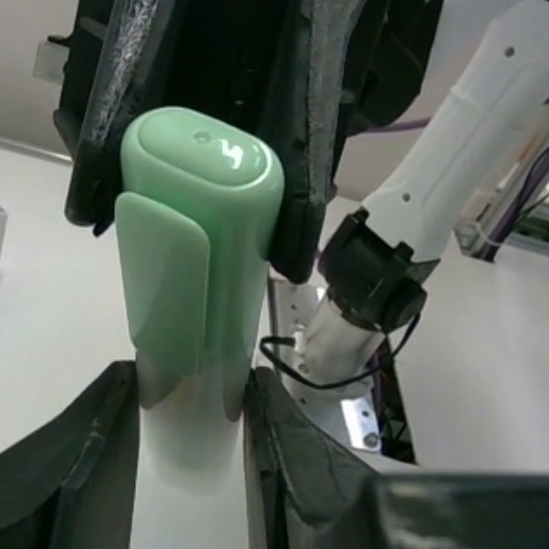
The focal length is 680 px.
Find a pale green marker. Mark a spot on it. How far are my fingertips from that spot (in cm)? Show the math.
Where the fingertips would meet: pixel (190, 377), depth ≈ 14.9 cm
Pale green marker: pixel (198, 205), depth ≈ 9.1 cm
Ahead = object depth − fingertip depth = 9.1 − 14.9 = -5.8 cm
Right of the fingertips ≈ 0.3 cm
Down from the fingertips ≈ -2.9 cm
Total distance = √(ahead² + right² + down²) = √((-5.8)² + 0.3² + (-2.9)²) = 6.5 cm
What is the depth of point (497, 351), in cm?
74.9
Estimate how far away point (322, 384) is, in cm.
59.9
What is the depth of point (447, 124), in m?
0.48
